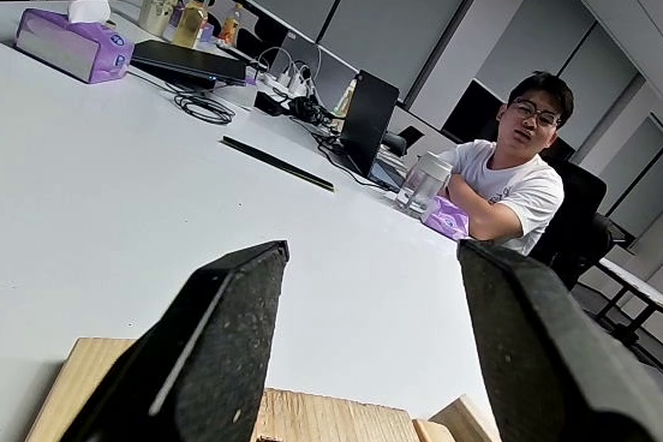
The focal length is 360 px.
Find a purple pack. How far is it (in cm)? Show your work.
Location: (90, 52)
Edge pixels: (61, 70), (84, 23)
Span in pixels = √((84 − 61)² + (70 − 23)²) = 52 px
Actual span ≈ 7.2 cm
Depth = focal length × actual span ÷ span in pixels = 360 × 7.2 ÷ 52 = 49.8 cm
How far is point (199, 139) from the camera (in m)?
0.57
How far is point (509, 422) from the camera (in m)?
0.07
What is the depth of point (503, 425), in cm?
7.4
